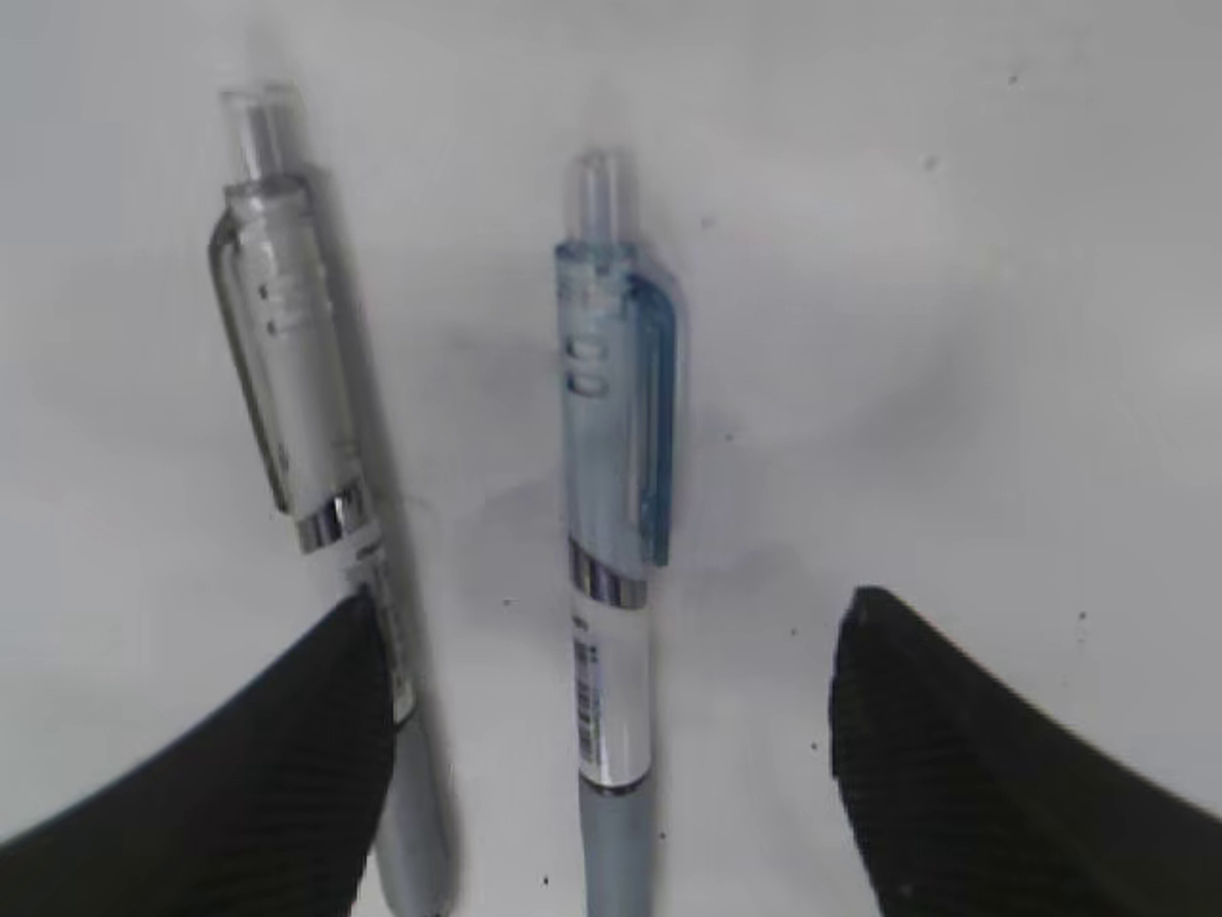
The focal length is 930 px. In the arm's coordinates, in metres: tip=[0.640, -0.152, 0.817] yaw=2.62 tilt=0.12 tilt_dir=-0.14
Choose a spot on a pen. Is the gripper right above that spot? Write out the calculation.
Pen: at (617, 316)
Where the gripper would land: (615, 553)
Error right in the image ≈ 0.000 m
Error up in the image ≈ 0.034 m
Image right, in the arm's axes = (cos(yaw), sin(yaw)) = (cos(2.62), sin(2.62)) = (-0.867, 0.498)
Image up, in the arm's axes = (-sin(yaw), cos(yaw)) = (-0.498, -0.867)
Move = error right * image right + error up * image up = 0.000 * (-0.867, 0.498) + 0.034 * (-0.498, -0.867) = (-0.017, -0.029) m
Goal = tip + move = (0.640, -0.152) + (-0.017, -0.029) = (0.623, -0.181) m
Length of the move = sqrt((-0.017)^2 + (-0.029)^2) = 0.034 m
Lined up (within 0.02 m)? 0.034 >= 0.02, so no
